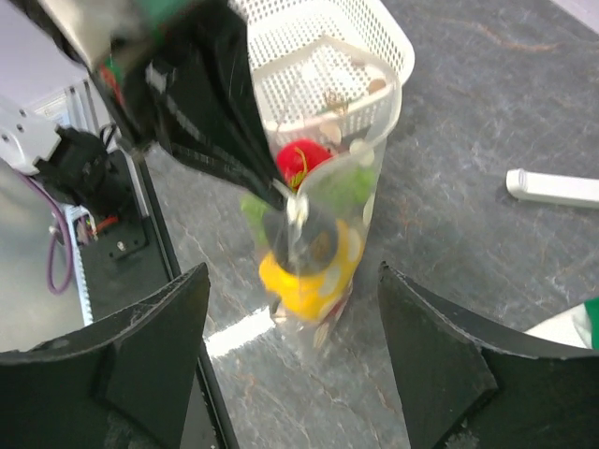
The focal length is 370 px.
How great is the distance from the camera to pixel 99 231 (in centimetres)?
54.4

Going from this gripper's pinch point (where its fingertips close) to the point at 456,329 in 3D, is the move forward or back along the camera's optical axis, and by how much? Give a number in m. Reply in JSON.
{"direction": "back", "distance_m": 0.065}

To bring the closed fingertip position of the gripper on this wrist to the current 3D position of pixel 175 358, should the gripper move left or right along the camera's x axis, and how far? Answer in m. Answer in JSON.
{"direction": "left", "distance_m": 0.034}

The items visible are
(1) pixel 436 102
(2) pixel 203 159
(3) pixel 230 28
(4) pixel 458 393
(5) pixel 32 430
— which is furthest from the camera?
(1) pixel 436 102

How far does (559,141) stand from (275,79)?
1.406ft

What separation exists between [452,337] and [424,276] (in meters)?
0.381

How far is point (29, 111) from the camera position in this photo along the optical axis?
413mm

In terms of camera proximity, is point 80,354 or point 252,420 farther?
point 252,420

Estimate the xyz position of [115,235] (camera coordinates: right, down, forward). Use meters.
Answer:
(-0.269, 0.015, 0.537)

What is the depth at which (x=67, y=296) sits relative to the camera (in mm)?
521

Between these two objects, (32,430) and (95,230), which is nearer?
(32,430)

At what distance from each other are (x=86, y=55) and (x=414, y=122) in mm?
475

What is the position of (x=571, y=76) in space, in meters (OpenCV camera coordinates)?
(0.390, -0.213, 0.517)

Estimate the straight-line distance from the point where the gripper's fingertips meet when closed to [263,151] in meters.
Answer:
0.089

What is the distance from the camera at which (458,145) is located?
1.658 feet

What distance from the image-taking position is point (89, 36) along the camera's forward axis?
0.449 ft

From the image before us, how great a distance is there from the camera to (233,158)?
0.198 meters

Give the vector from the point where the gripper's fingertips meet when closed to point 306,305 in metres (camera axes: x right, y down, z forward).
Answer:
(0.009, 0.039, 0.127)

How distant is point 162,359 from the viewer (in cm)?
9.8

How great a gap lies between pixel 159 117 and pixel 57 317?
46.4 cm

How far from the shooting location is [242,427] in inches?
16.11

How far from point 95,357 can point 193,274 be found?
6.7 cm

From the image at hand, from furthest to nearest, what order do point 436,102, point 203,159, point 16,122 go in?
point 436,102
point 16,122
point 203,159

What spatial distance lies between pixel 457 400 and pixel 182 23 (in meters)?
0.161

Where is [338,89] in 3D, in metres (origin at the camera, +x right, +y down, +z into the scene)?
(0.064, -0.216, 0.579)

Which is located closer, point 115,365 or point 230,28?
point 115,365

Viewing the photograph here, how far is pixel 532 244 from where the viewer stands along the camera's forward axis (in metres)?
0.433
